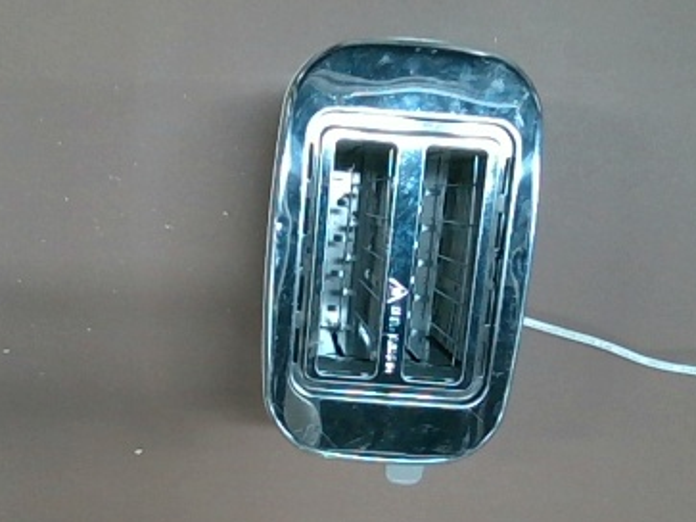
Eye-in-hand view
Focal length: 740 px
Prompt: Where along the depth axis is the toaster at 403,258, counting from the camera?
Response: 0.439 m

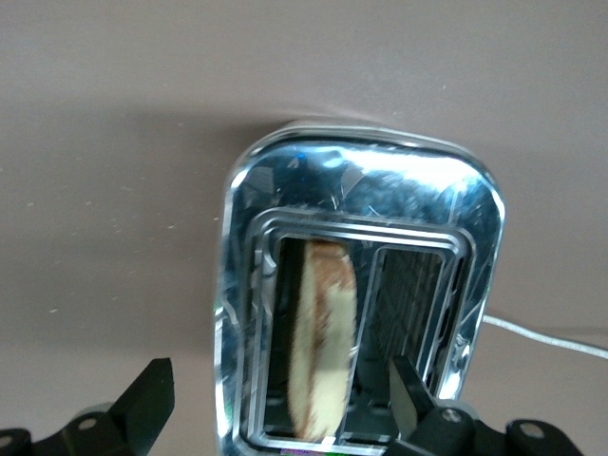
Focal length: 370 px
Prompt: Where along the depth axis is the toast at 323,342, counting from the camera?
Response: 0.177 m

